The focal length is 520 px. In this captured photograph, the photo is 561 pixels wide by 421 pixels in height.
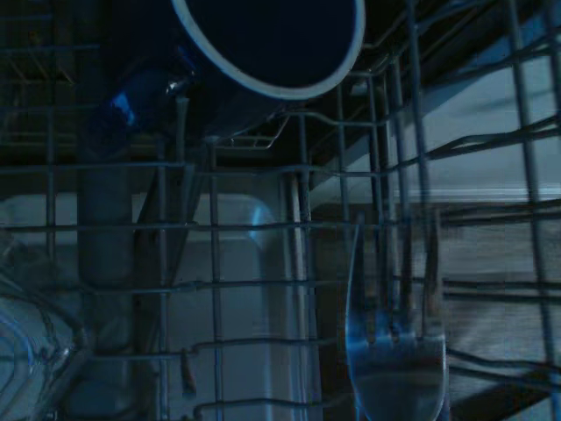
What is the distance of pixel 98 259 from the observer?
0.275m

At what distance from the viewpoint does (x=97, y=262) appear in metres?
0.275

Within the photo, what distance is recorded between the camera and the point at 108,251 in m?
0.276

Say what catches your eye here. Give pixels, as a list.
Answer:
- fork [394,369]
- dark blue cup [264,44]

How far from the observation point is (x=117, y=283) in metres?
0.276
